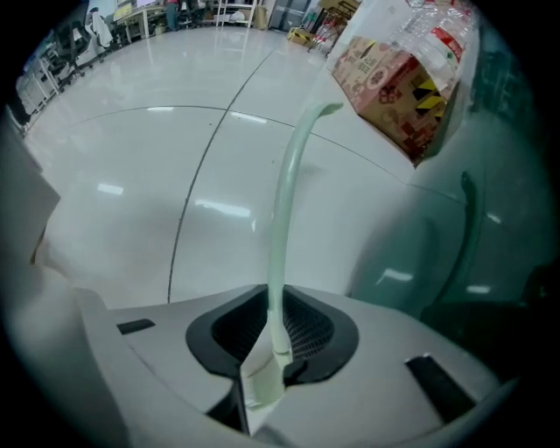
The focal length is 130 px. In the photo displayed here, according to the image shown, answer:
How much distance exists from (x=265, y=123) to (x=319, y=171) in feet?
0.445

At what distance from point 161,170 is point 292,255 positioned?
8.62 inches

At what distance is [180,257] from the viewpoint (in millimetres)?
133

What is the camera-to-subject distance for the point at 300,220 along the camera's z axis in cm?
18.8

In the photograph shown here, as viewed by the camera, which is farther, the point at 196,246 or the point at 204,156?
the point at 204,156

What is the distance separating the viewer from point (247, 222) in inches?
6.60

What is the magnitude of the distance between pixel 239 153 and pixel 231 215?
0.098 meters

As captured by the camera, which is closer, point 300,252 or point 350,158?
point 300,252

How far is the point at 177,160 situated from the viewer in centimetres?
15.6

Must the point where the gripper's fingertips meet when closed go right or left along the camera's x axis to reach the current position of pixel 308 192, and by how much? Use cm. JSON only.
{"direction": "right", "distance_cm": 5.8}

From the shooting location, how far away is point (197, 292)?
0.130 meters

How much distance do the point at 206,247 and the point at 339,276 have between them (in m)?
0.196

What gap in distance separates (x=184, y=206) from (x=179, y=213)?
10mm

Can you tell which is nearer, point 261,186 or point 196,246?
point 196,246

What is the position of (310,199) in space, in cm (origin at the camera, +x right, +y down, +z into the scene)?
(5.3, -3.0, 20.0)

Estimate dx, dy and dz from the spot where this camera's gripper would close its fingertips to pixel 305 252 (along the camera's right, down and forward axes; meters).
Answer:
(0.049, -0.006, 0.073)

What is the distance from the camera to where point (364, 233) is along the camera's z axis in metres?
0.224

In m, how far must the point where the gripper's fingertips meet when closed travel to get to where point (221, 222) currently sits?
0.092

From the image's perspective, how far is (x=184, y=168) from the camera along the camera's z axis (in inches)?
6.17

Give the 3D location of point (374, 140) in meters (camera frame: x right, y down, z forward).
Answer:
(0.336, -0.265, 0.350)

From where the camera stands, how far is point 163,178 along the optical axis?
0.144m

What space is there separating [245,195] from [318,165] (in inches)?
5.62

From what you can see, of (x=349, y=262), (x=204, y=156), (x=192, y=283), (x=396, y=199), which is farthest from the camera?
(x=396, y=199)

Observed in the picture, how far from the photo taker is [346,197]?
0.741ft

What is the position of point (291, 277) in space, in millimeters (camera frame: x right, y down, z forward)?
(21, 78, 166)

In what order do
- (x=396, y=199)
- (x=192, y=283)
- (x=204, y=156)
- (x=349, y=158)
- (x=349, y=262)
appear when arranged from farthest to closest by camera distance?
(x=396, y=199) > (x=349, y=158) > (x=349, y=262) > (x=204, y=156) > (x=192, y=283)

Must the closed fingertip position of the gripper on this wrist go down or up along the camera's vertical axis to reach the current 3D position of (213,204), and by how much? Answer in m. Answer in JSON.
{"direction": "up", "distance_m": 0.071}
